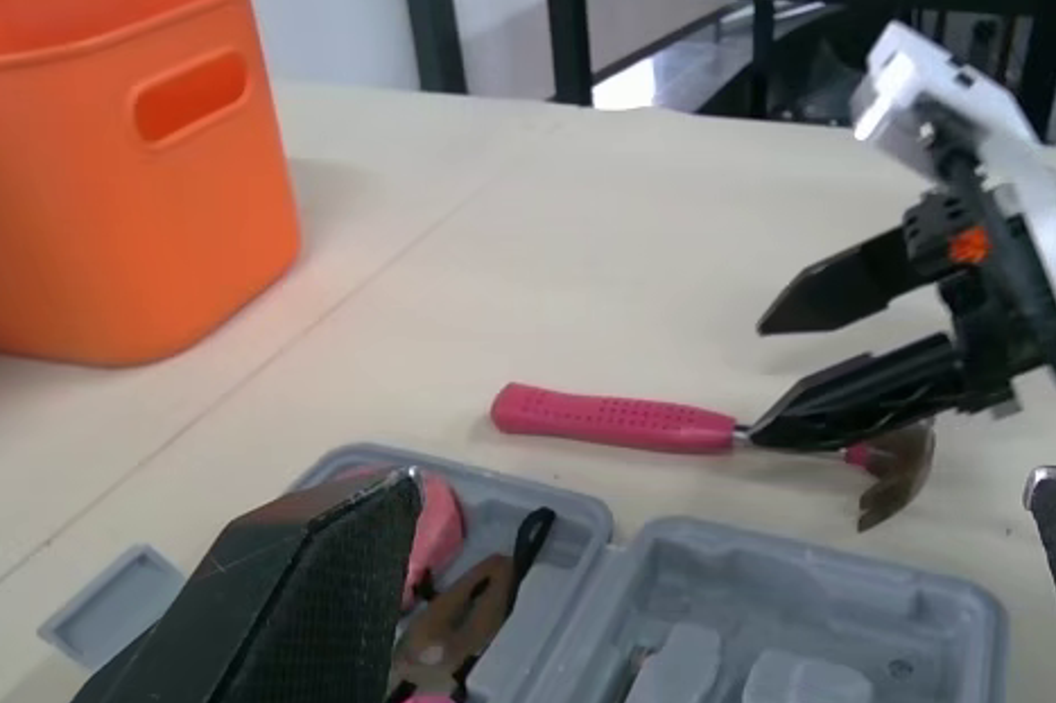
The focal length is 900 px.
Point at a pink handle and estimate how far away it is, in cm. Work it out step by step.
Location: (632, 423)
Opposite edges: (494, 405), (734, 434)
Size in pixels = √((734 - 494)² + (434 - 405)²) = 242 px
Real size ≈ 10.2 cm
Depth = focal length · real size / size in pixels = 900 · 10.2 / 242 = 37.9 cm
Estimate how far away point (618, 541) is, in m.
0.33
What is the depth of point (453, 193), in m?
0.59
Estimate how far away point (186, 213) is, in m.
0.42
